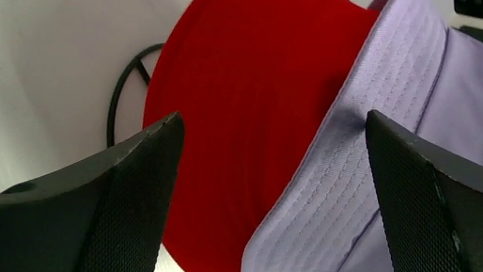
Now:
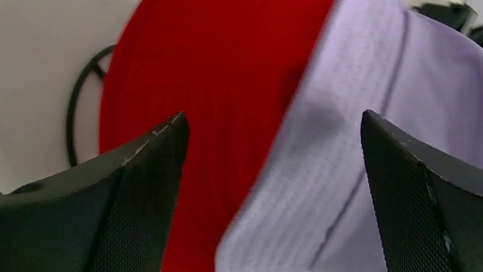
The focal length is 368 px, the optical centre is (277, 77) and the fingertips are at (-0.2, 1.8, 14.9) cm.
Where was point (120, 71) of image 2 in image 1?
[167, 68]
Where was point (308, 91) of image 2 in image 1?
[345, 99]
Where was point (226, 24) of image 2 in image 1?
[269, 34]
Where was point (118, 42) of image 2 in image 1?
[165, 45]
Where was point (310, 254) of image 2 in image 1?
[335, 262]
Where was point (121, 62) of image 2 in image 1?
[168, 61]
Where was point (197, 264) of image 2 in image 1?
[223, 262]
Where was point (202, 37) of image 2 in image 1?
[245, 45]
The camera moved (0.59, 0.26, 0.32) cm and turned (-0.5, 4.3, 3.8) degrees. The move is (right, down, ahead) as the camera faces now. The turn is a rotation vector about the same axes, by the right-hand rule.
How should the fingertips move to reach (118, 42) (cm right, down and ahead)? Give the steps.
In image 1: (165, 45)
Lens distortion: small
Without the rotation = (165, 45) rotated by (0.5, -4.3, -3.8) degrees = (132, 50)
Parallax in x = 132 - 118 = 14 px
Pixels from centre = 132 - 277 = -145 px
Depth = (focal length * move right - pixels from centre * move ahead) / parallax = (368 * 0.59 - (-145) * 0.32) / 14 = (217.12 - (-46.4)) / 14 = 263.52 / 14 = 18.8 cm
Right of the camera = (x - centre x) * depth / focal length = (118 - 277) * 18.8 / 368 = -8.1 cm
Down from the camera = (y - centre y) * depth / focal length = (42 - 77) * 18.8 / 368 = -1.8 cm
Offset = (right, down, depth) - fingertips = (-8.1, -1.8, 18.8) - (-0.2, 1.8, 14.9) = (-7.9, -3.6, 3.9) cm
Between the fingers? no
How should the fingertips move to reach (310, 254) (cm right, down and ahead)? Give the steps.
In image 1: (335, 262)
Lens distortion: small
Without the rotation = (335, 262) rotated by (0.5, -4.3, -3.8) degrees = (319, 253)
Parallax in x = 319 - 310 = 9 px, too small to triangulate
Depth ~ 16.4 cm
Right of the camera = (x - centre x) * depth / focal length = (310 - 277) * 16.4 / 368 = 1.5 cm
Down from the camera = (y - centre y) * depth / focal length = (254 - 77) * 16.4 / 368 = 7.9 cm
Offset = (right, down, depth) - fingertips = (1.5, 7.9, 16.4) - (-0.2, 1.8, 14.9) = (1.7, 6.1, 1.5) cm
Between the fingers? no
